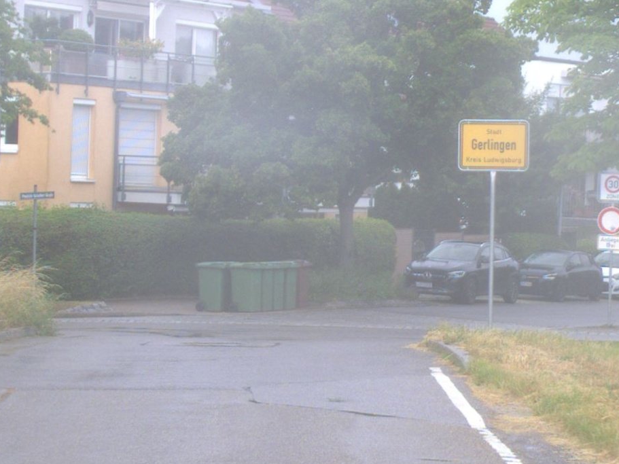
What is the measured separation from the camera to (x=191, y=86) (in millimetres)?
65006

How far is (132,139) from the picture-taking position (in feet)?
207

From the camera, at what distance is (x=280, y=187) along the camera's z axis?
52.4 m

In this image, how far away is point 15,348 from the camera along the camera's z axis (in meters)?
25.1

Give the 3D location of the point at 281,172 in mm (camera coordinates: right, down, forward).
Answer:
(-622, -1318, 51982)

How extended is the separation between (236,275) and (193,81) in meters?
16.0

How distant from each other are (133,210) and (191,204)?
7.05m

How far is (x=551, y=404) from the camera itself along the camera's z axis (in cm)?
1769

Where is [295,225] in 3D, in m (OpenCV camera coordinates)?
(-0.36, -0.16, 58.58)

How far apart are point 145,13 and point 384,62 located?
17.9m

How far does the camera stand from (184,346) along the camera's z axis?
84.4 feet

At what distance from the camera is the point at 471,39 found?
5572 centimetres

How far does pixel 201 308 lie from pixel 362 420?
111ft

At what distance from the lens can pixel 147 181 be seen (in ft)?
207

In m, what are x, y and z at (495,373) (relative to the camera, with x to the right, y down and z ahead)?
(1.64, 1.24, 20.47)

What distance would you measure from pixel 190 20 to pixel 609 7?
39.9m

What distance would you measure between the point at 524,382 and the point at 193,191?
43.2 metres

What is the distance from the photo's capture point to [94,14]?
6658cm
